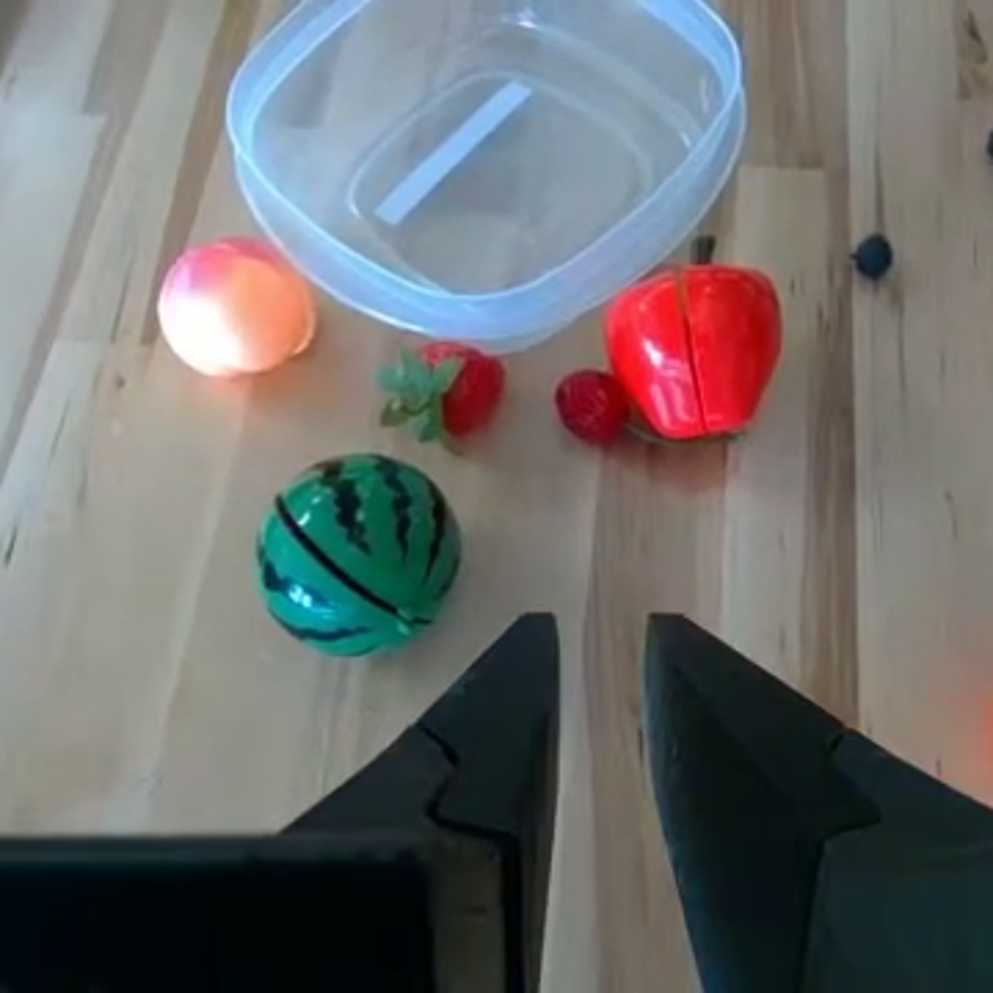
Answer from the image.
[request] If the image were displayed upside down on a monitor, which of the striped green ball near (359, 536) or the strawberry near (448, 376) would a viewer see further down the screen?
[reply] the strawberry
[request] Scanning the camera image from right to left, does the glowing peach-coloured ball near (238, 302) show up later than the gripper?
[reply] yes
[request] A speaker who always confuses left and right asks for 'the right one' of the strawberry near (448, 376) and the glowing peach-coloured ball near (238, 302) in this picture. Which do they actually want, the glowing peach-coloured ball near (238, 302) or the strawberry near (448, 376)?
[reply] the glowing peach-coloured ball
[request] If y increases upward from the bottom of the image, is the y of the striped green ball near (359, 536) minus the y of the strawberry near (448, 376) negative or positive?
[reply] negative
